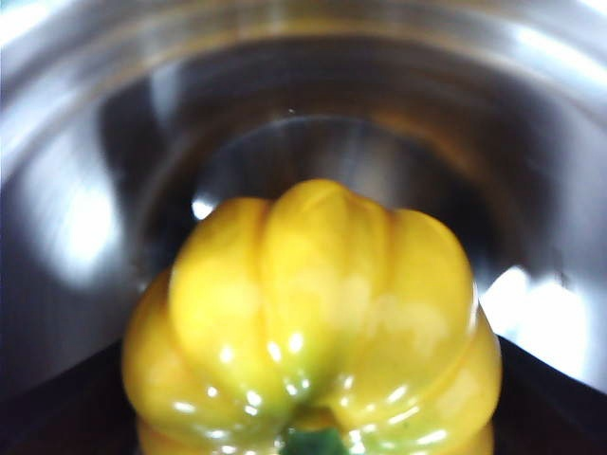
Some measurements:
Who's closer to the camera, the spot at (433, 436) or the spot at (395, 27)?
the spot at (433, 436)

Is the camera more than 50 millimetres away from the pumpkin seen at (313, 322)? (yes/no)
yes

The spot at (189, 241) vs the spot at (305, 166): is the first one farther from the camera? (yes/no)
no

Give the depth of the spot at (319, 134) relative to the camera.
124 millimetres

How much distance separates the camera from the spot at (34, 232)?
116 millimetres

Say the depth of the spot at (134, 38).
104 millimetres

